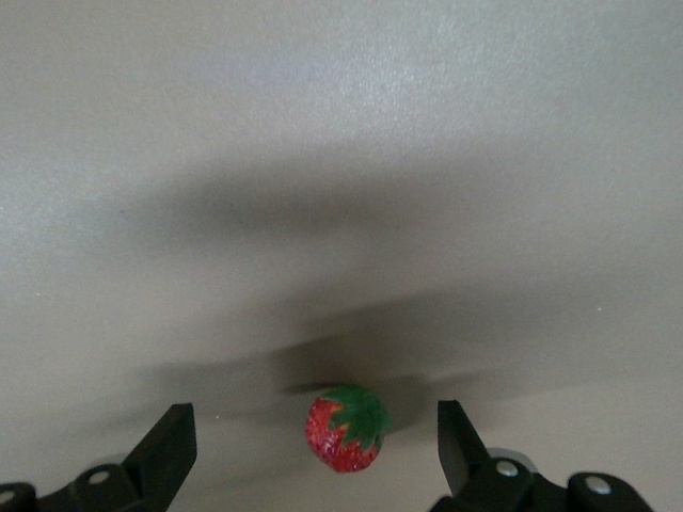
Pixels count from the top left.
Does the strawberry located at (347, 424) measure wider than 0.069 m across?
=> no
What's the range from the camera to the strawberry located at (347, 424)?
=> around 0.157 m
